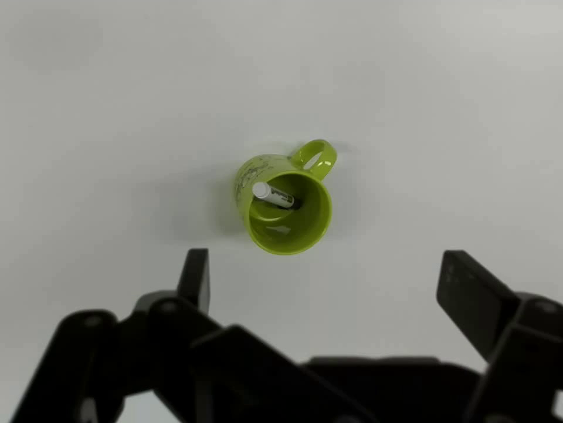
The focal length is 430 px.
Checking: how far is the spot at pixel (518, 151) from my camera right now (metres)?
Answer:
0.565 m or so.
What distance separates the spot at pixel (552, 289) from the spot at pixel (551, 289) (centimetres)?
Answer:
About 0.2 cm apart.
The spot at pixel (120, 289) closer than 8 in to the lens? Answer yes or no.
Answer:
No
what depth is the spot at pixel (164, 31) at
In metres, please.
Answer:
Approximately 0.423 m.
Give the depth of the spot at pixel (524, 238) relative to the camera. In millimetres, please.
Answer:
Around 611 mm.
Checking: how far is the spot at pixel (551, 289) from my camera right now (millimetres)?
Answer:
The spot at pixel (551, 289) sits about 652 mm away.
